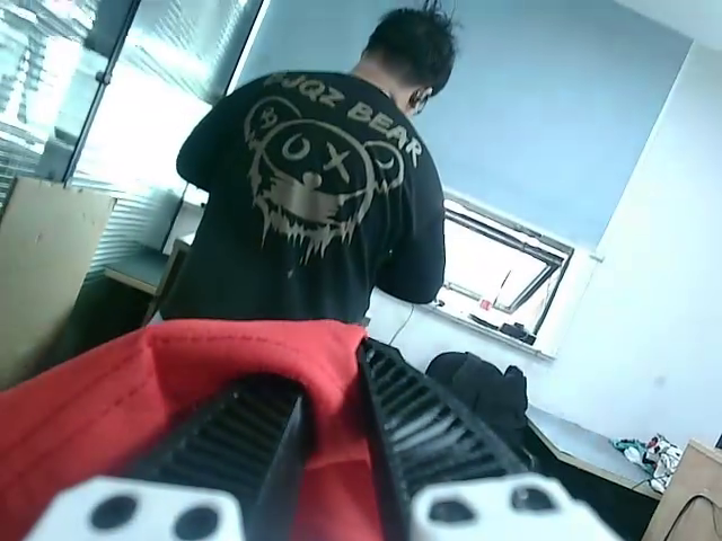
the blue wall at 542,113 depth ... 2.08 m
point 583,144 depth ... 2.10 m
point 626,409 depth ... 2.23 m
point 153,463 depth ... 0.09 m
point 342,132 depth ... 0.81 m
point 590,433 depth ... 2.21 m
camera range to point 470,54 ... 2.05 m
